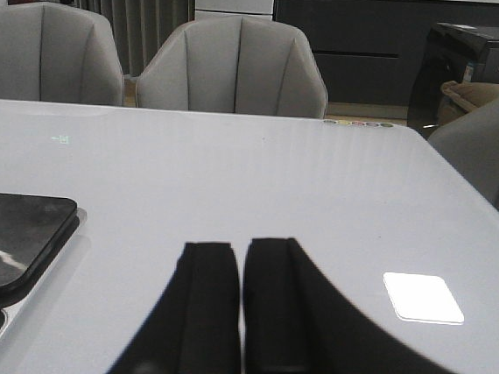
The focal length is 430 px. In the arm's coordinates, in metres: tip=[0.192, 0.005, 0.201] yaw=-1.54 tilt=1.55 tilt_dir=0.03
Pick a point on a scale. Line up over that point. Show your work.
Scale: pixel (10, 237)
Going straight down, the gripper lands at: (242, 271)
Offset right in the picture: about -0.200 m
Offset up in the picture: about 0.235 m
Picture right, in the arm's axes = (cos(yaw), sin(yaw)) = (cos(-1.54), sin(-1.54)) = (0.031, -1.000)
Picture up, in the arm's axes = (-sin(yaw), cos(yaw)) = (1.000, 0.031)
Move = offset right * picture right + offset up * picture up = -0.200 * (0.031, -1.000) + 0.235 * (1.000, 0.031) = (0.229, 0.207) m
Target = tip + move = (0.192, 0.005) + (0.229, 0.207) = (0.421, 0.212) m
Distance to move = sqrt(0.229^2 + 0.207^2) = 0.309 m
Lined up before the move (within 0.02 m)? 0.309 >= 0.02, so no
